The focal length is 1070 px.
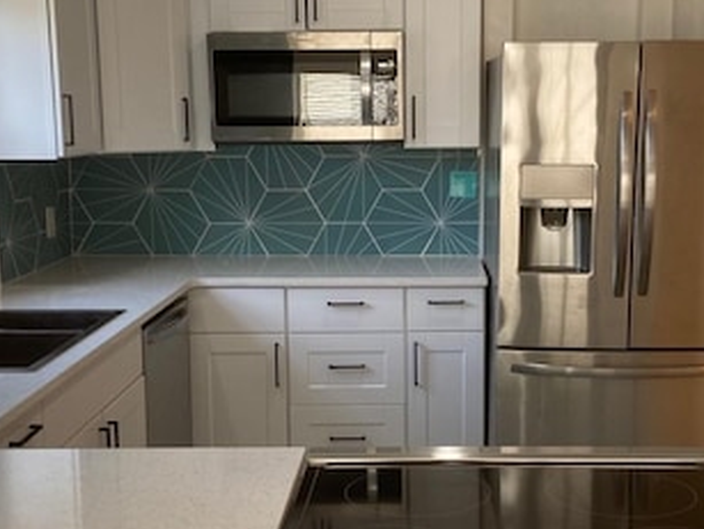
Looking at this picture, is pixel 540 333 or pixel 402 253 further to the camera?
pixel 402 253

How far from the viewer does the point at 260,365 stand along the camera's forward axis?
12.6ft

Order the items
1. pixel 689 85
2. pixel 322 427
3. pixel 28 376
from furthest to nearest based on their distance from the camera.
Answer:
pixel 322 427 → pixel 689 85 → pixel 28 376

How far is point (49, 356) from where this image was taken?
2.56 metres

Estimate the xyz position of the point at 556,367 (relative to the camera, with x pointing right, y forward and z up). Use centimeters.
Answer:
(66, 343, -34)

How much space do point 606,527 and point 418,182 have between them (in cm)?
301

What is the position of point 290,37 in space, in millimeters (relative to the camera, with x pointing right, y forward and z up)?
(-220, 3895, 814)

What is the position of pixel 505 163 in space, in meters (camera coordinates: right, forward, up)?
(0.49, 3.40, 0.32)

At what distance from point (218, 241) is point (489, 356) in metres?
1.28

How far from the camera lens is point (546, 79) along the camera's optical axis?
332 centimetres

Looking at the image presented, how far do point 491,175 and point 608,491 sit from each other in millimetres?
2359

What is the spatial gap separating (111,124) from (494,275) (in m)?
1.46

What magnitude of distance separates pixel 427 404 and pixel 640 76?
137 centimetres

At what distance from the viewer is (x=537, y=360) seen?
3.45 metres

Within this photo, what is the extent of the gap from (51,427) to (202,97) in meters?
1.93

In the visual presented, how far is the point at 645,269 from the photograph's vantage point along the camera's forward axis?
3339 millimetres

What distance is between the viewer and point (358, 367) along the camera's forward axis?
12.6ft

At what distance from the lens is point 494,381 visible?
11.8 ft

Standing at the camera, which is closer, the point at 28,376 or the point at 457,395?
the point at 28,376

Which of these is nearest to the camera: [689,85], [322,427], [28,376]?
[28,376]

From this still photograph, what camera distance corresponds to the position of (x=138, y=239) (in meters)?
4.41

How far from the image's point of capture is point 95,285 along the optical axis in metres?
3.65

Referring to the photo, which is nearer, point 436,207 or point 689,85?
point 689,85
